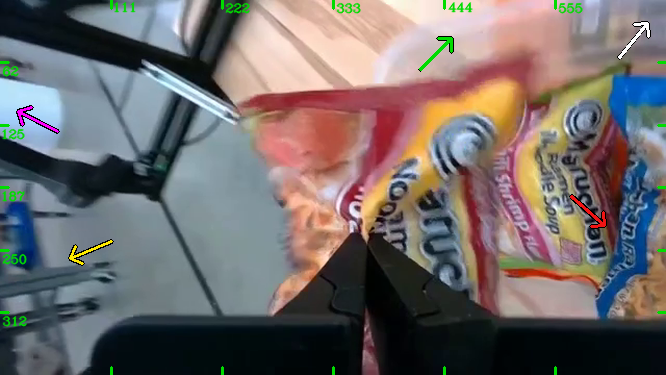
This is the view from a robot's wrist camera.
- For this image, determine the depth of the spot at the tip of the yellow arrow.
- 3245 mm
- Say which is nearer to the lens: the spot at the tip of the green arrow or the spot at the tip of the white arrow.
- The spot at the tip of the white arrow
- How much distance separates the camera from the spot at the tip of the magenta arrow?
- 3374 mm
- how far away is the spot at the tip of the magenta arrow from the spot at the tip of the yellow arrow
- 1577 mm
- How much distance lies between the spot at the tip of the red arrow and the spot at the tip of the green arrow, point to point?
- 216 mm
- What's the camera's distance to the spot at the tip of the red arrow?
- 189 mm
